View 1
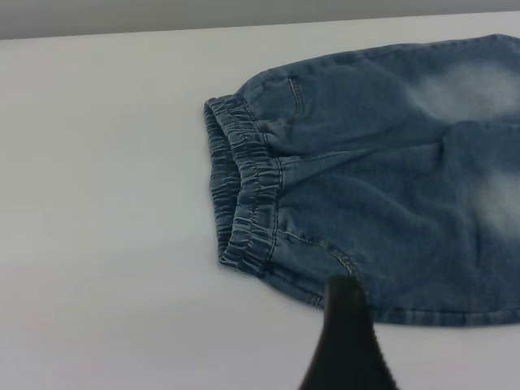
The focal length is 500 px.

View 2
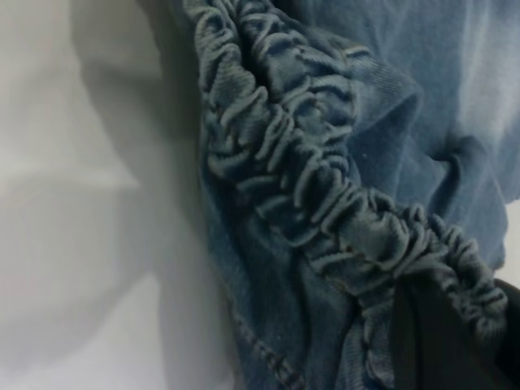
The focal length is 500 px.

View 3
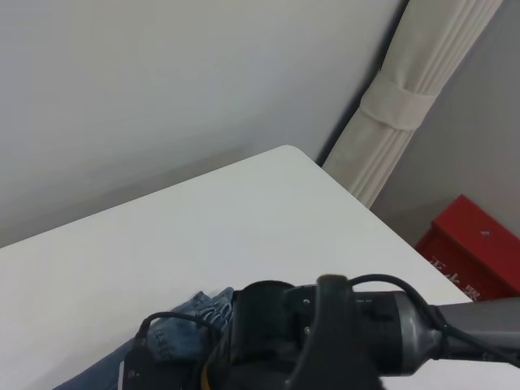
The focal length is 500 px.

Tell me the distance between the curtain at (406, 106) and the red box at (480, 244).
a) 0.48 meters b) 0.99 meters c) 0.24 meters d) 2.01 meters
a

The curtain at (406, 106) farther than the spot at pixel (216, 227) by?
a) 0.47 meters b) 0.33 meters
a

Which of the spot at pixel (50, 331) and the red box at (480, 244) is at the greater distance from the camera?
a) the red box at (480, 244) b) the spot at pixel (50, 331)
a

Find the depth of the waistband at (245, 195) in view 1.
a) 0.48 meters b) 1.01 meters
a

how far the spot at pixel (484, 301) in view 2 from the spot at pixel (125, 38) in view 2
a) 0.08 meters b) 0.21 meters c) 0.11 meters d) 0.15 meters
d

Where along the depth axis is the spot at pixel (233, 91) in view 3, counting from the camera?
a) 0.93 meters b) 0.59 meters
a

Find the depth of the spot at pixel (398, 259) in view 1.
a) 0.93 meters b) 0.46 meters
b

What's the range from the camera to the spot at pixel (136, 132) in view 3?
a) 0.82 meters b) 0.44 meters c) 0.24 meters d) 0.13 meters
a

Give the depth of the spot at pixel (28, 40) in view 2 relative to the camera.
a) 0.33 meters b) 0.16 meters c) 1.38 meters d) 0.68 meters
b

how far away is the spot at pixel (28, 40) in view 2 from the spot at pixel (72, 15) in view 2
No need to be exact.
0.02 meters.

